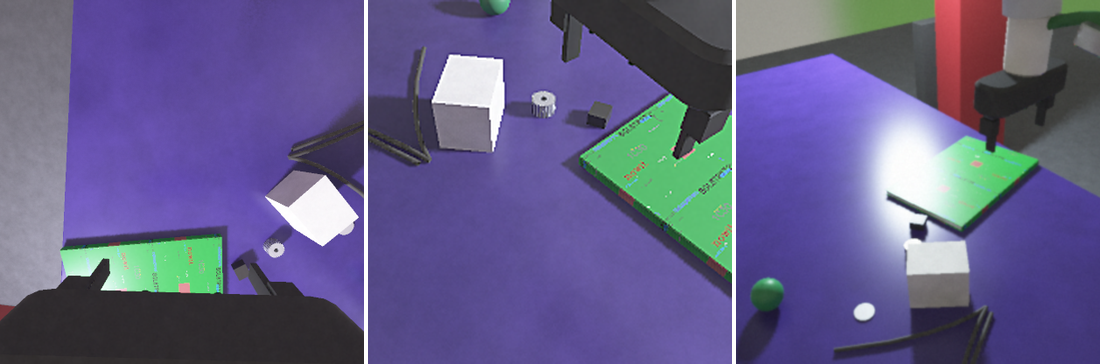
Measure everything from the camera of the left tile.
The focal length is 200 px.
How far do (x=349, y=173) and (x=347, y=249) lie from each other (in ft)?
0.410

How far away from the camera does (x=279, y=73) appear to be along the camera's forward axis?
266mm

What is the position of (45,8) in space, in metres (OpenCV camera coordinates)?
(-0.654, -0.814, 1.023)

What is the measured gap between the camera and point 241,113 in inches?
10.64

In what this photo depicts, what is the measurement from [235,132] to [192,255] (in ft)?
0.608

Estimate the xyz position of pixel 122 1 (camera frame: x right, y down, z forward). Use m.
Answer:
(-0.068, -0.201, 0.246)

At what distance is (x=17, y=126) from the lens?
1.085 metres

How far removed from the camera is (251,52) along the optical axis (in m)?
0.261

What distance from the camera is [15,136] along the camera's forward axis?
1090 millimetres

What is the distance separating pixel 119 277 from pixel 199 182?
19.0 centimetres

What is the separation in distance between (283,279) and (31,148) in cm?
132.7

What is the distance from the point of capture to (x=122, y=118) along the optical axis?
0.862ft

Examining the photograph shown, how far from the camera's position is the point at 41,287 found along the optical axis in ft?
4.022

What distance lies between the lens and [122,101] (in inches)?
10.24

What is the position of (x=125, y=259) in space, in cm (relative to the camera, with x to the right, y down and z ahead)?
(-8.5, 11.9, 28.0)

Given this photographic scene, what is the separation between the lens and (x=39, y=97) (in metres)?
1.072
